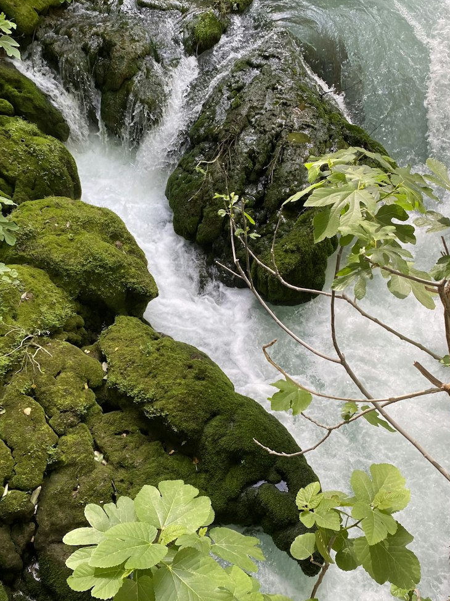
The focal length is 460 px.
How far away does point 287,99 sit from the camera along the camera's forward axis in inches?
237

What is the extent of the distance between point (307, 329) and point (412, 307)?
4.11ft

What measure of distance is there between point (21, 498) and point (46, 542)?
0.32m

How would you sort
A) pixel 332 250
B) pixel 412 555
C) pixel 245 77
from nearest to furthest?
pixel 412 555, pixel 332 250, pixel 245 77

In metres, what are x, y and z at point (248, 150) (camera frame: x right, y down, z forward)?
(0.28, -1.86, 5.71)

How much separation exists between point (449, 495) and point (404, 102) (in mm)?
5337

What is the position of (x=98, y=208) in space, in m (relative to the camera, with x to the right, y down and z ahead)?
(-1.31, -0.94, 4.67)

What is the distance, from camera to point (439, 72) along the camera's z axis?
22.6ft

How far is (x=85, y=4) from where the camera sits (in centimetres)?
695

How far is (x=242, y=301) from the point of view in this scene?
17.8ft

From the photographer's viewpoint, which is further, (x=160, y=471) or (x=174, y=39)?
(x=174, y=39)

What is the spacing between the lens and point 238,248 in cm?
547

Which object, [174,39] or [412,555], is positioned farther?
[174,39]

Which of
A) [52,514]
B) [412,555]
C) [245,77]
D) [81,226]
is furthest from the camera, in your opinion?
[245,77]

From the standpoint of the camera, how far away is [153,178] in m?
6.41

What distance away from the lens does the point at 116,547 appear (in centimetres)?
81

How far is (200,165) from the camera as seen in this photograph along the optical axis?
5.89 m

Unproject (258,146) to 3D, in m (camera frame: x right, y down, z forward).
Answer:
(0.41, -1.91, 5.70)

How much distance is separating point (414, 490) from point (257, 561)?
1525 millimetres

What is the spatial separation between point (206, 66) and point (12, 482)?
20.3ft

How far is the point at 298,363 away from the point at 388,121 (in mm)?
4001

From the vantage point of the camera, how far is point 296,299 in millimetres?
5234

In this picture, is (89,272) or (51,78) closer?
(89,272)
